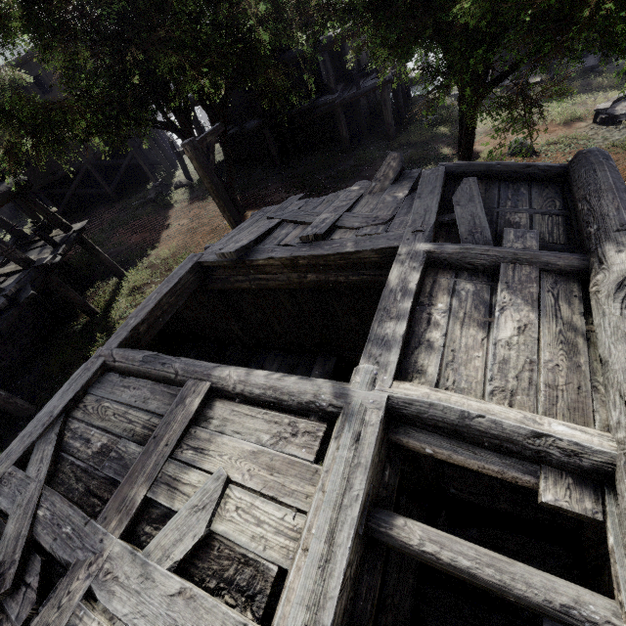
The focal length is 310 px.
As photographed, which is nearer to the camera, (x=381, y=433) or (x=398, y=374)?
(x=381, y=433)

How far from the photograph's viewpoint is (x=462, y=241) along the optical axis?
167 inches

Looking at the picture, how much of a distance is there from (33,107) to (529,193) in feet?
47.2

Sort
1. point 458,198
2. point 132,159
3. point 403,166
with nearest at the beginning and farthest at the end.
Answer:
point 458,198
point 403,166
point 132,159

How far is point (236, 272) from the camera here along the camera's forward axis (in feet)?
20.5

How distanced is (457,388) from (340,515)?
159cm

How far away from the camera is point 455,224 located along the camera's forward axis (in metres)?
4.56

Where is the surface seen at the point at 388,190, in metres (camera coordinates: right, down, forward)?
(1.50, -2.43, 6.21)

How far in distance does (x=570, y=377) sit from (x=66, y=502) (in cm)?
531

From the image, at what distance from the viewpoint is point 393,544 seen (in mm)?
2445

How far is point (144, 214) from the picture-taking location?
2048cm

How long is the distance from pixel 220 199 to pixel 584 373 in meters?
8.35

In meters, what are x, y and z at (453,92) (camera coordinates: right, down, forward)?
(8.24, -12.95, 18.38)

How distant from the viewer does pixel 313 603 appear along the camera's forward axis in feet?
6.95

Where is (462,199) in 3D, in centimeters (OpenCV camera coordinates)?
(221, -169, 464)

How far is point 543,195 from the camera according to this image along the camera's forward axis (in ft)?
15.4

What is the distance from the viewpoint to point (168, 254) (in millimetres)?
14828

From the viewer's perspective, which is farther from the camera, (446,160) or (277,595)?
(446,160)

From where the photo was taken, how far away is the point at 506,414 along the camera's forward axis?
2682 millimetres

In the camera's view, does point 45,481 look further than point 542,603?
Yes

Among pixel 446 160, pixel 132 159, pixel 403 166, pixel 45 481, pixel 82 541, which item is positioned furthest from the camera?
pixel 132 159

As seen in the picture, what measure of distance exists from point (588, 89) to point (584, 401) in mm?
18653

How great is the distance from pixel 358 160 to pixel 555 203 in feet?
41.4
